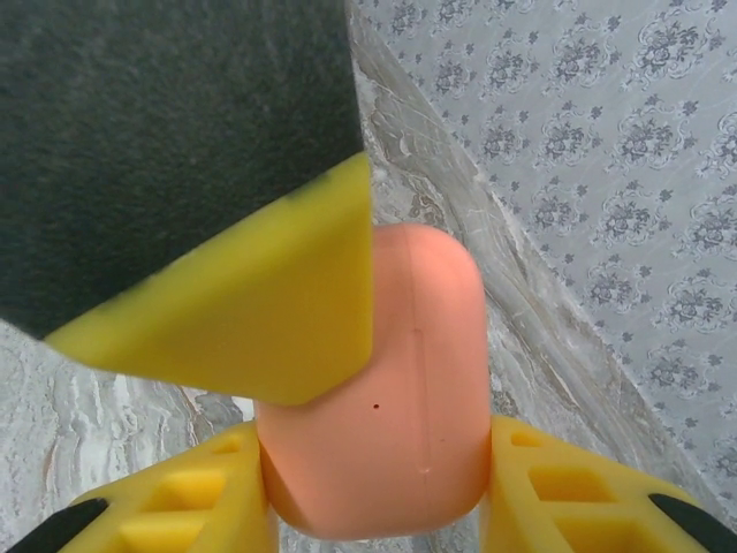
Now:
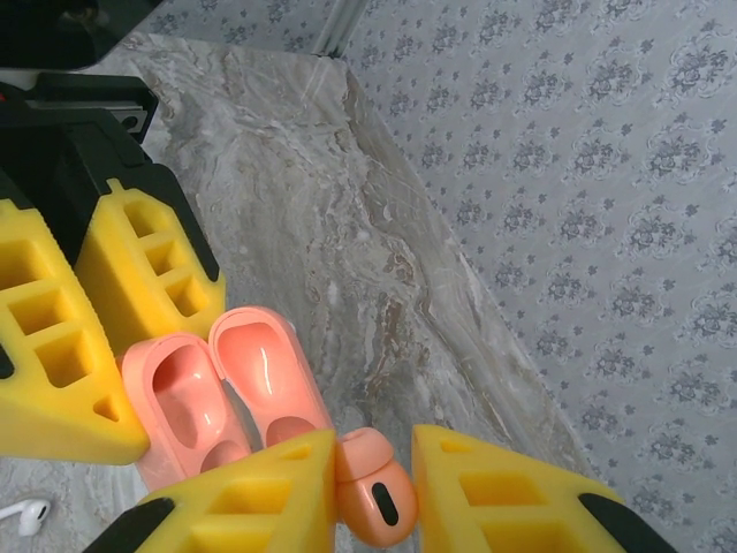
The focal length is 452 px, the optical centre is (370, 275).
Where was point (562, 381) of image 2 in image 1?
[624, 333]
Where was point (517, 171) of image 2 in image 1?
[562, 81]
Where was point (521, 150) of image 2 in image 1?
[566, 54]
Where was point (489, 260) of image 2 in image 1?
[528, 197]
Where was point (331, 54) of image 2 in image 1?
out of view
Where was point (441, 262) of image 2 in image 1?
[473, 202]
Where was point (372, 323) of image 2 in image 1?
hidden
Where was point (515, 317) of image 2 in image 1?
[561, 262]
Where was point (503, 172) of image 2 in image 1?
[544, 85]
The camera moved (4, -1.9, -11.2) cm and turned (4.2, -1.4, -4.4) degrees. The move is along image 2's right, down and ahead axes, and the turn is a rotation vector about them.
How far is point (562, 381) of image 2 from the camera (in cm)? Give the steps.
Same point in image 1: (624, 333)
Lens distortion: small
With the camera's turn undone = (624, 333) rotated by (-4.2, 1.4, 4.4) degrees = (636, 389)
Parallax in x = 636 − 562 = 74 px
Pixels from centre = 636 − 370 = 266 px
Depth = (focal length × move right − pixels from centre × move ahead) ÷ parallax = (452 × 4 − 266 × (-11.2)) ÷ 74 = (1808 − (-2979.2)) ÷ 74 = 4787.2 ÷ 74 = 64.7 cm
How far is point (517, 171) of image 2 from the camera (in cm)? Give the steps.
Same point in image 1: (562, 81)
Lens distortion: small
With the camera's turn undone = (562, 81) rotated by (-4.2, 1.4, 4.4) degrees = (583, 132)
Parallax in x = 583 − 517 = 66 px
Pixels from centre = 583 − 370 = 213 px
Depth = (focal length × move right − pixels from centre × move ahead) ÷ parallax = (452 × 4 − 213 × (-11.2)) ÷ 66 = (1808 − (-2385.6)) ÷ 66 = 4193.6 ÷ 66 = 63.5 cm
